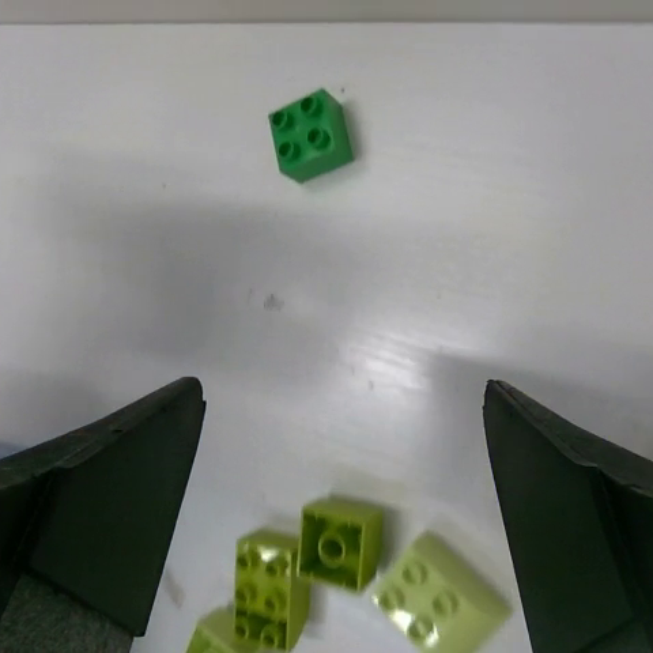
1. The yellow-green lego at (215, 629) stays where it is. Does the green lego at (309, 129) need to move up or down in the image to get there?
Down
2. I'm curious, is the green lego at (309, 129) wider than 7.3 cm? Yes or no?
No
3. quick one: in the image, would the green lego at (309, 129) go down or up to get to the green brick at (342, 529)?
Down
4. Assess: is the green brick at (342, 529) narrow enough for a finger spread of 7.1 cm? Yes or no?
Yes
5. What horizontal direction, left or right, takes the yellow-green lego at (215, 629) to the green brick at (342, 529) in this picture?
Right
